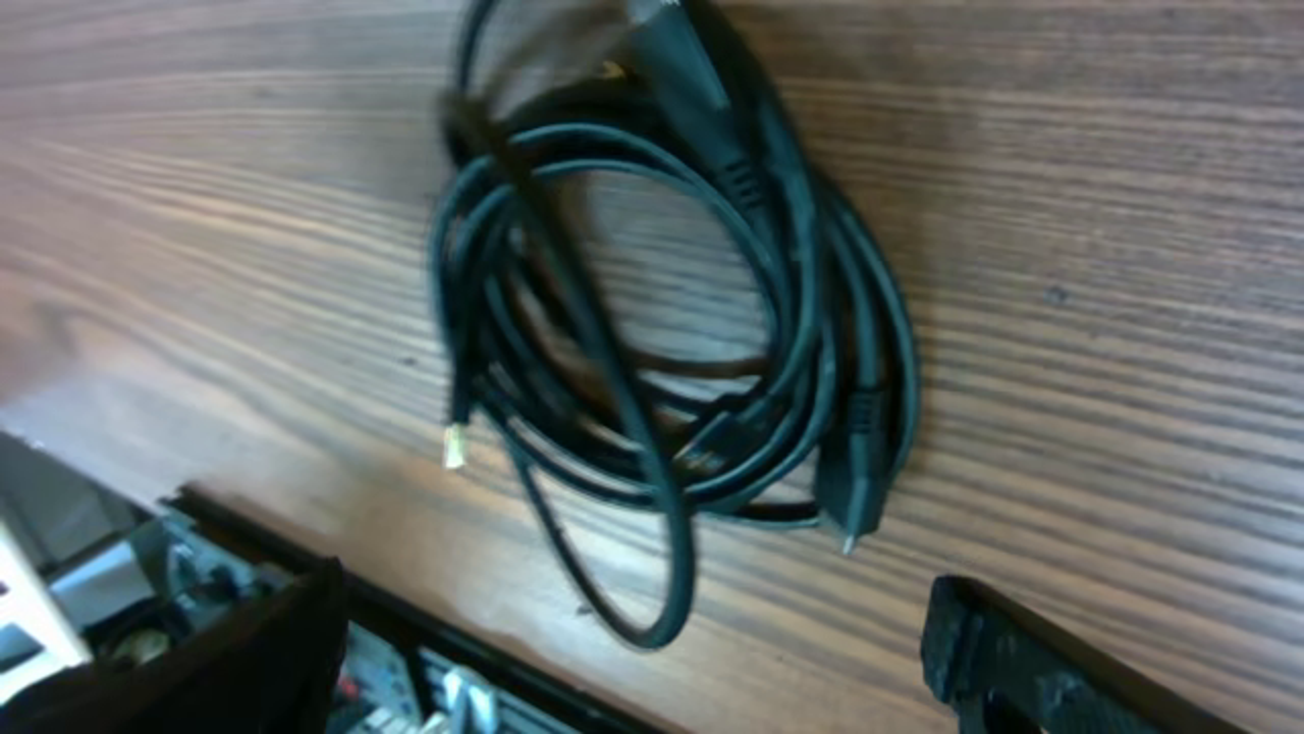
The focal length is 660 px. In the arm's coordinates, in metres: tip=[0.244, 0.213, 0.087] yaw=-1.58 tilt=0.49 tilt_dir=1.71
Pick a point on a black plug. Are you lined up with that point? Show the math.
Black plug: at (852, 447)
Spot straight below the gripper: (703, 520)
Offset right in the picture ≈ 0.014 m
Offset up in the picture ≈ -0.019 m, ignoring height (the point only appears above the landing spot because of the viewpoint)
Picture right, in the arm's axes = (cos(yaw), sin(yaw)) = (cos(-1.58), sin(-1.58)) = (-0.009, -1.000)
Picture up, in the arm's axes = (-sin(yaw), cos(yaw)) = (1.000, -0.009)
Move = offset right × picture right + offset up × picture up = 0.014 × (-0.009, -1.000) + (-0.019) × (1.000, -0.009) = (-0.019, -0.014) m
New position = tip + move = (0.244, 0.213) + (-0.019, -0.014) = (0.225, 0.199) m
Length of the move = √((-0.019)² + (-0.014)²) = 0.024 m
Lined up (within 0.02 m)? 0.024 ≥ 0.02, so no
